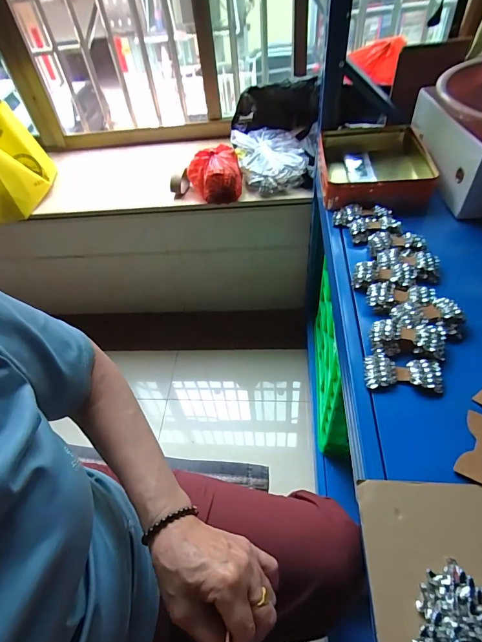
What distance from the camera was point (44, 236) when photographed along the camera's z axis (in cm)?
127.4

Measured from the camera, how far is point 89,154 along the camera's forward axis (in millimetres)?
1526

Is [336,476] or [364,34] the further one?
[364,34]

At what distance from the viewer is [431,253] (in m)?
0.596

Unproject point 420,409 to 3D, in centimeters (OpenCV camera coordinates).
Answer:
(20.8, 10.4, 42.1)

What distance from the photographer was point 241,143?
122.8 cm

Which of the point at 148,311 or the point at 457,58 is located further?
the point at 148,311

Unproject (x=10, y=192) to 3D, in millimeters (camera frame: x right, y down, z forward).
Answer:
(-715, -395, 1115)

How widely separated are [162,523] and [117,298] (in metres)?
1.285

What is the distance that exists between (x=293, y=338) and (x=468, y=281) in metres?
0.822

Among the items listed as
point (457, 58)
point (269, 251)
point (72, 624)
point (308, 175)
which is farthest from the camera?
point (269, 251)

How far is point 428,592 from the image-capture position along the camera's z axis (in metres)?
0.302

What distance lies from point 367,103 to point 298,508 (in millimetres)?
930

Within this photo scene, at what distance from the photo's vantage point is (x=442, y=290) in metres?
0.551

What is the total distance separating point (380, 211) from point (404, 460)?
1.540 ft

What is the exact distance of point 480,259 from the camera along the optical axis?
605mm

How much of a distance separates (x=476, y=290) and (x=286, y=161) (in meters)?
0.735

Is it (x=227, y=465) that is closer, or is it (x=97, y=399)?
(x=97, y=399)

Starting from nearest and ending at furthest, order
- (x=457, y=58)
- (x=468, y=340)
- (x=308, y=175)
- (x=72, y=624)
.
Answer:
1. (x=72, y=624)
2. (x=468, y=340)
3. (x=457, y=58)
4. (x=308, y=175)

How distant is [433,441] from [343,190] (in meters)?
0.494

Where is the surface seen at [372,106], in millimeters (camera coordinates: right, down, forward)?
(320, -523, 922)

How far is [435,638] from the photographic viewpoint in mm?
279

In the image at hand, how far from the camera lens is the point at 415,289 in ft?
1.748
